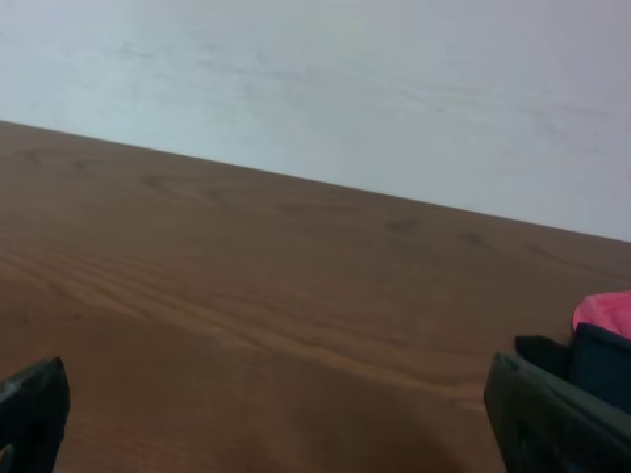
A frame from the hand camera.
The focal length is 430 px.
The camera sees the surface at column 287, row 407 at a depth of 287 mm.
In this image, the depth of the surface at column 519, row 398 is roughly 88 mm.
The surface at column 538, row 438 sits 85 mm from the camera.
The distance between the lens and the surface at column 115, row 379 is 281 mm.
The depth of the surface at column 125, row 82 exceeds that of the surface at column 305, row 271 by 172 mm.
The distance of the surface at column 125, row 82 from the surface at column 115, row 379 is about 475 mm.
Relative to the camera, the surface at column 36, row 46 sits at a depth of 597 mm.
